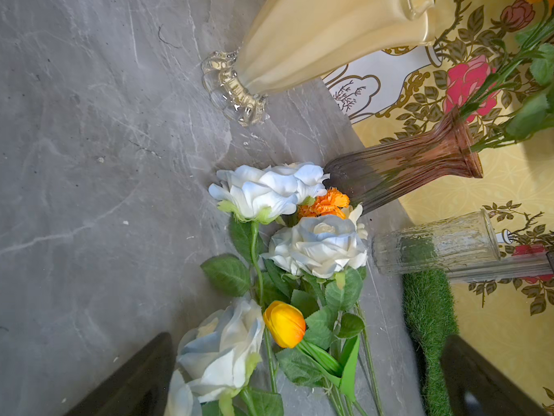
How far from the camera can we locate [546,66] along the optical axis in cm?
27.9

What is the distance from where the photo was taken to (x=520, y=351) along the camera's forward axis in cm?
65.5

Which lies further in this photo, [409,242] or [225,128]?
[409,242]

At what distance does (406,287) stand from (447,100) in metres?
0.38

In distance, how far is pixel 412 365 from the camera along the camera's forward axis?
517mm

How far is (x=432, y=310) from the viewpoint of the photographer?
0.56 metres

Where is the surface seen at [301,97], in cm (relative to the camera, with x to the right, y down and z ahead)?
(4.7, -18.5, 47.7)

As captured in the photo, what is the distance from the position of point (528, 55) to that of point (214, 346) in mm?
406

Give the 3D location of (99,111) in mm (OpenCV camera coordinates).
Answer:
(-145, -75, 237)

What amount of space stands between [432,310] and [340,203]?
15.08 inches

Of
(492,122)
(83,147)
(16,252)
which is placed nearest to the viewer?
(16,252)

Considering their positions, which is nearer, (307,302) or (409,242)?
(307,302)

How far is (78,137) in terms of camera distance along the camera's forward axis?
0.22 metres

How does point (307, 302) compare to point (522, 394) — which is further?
point (307, 302)

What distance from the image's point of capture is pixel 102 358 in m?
0.20

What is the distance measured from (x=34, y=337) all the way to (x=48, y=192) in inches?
3.36

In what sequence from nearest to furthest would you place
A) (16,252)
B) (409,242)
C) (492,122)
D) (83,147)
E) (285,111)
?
(16,252) → (83,147) → (285,111) → (409,242) → (492,122)

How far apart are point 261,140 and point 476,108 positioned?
27.0 cm

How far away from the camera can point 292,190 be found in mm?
292

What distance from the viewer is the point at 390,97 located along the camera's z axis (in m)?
0.56

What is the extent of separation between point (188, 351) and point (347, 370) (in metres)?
0.18

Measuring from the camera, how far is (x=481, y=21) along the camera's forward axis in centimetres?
42.2

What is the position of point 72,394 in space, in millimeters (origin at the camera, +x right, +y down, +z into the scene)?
(-125, 107, 188)
